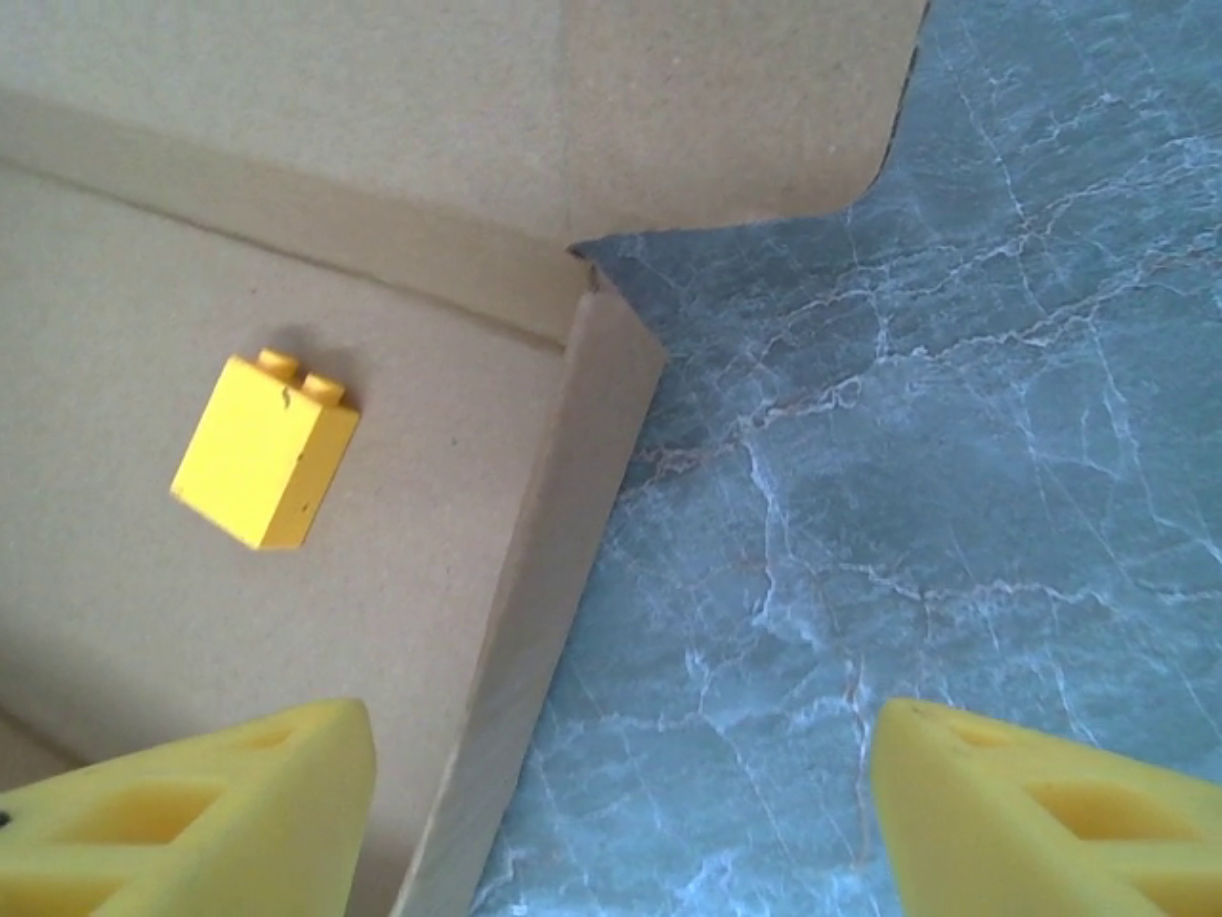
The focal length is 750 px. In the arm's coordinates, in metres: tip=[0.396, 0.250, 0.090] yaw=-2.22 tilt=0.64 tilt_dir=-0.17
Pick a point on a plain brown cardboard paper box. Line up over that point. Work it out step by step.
Plain brown cardboard paper box: pixel (375, 163)
Going straight down, the gripper lands at: (727, 647)
Error right in the picture ≈ -0.090 m
Error up in the picture ≈ 0.122 m
Picture right, in the arm's axes = (cos(yaw), sin(yaw)) = (cos(-2.22), sin(-2.22)) = (-0.605, -0.797)
Picture up, in the arm's axes = (-sin(yaw), cos(yaw)) = (0.797, -0.605)
Move = error right · picture right + error up · picture up = -0.090 · (-0.605, -0.797) + 0.122 · (0.797, -0.605) = (0.152, -0.002) m
New position = tip + move = (0.396, 0.250) + (0.152, -0.002) = (0.548, 0.248) m
Length of the move = √(0.152² + (-0.002)²) = 0.152 m
Lined up already (within 0.02 m)? 0.152 ≥ 0.02, so no
